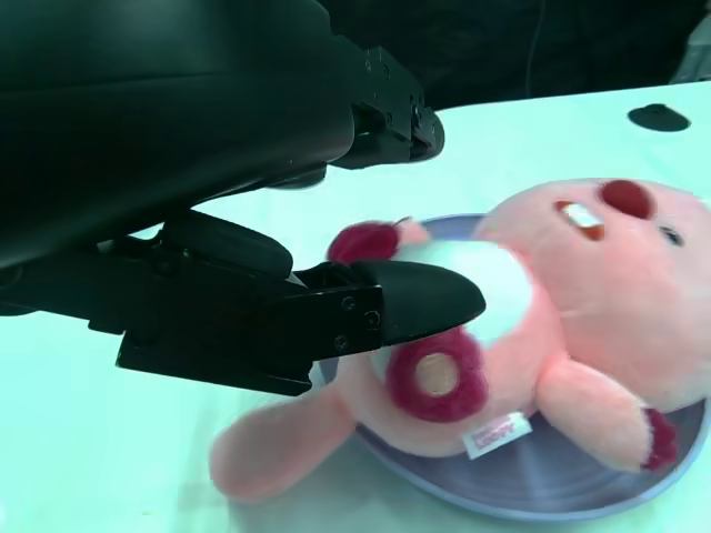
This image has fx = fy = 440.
The spot at [616, 167] sits deeper in the scene than the spot at [220, 343], by 336 millimetres.
The distance separating the plate near [579, 494] and the spot at [220, 343] is roughly 191 millimetres.
From the camera's viewpoint, the closer of the spot at [177, 330] and the plate near [579, 494] is the spot at [177, 330].
Measured from the camera, the spot at [409, 484] is 217 millimetres away.
Of the pair the spot at [252, 245] and the spot at [226, 121], the one farther out is the spot at [252, 245].
A straight line from the spot at [252, 245] to the spot at [409, 484] would be 170 millimetres long.
The depth at the spot at [603, 415] is 143 millimetres.
A string stretched from the spot at [603, 415] to the spot at [177, 330] would measure 134 millimetres.
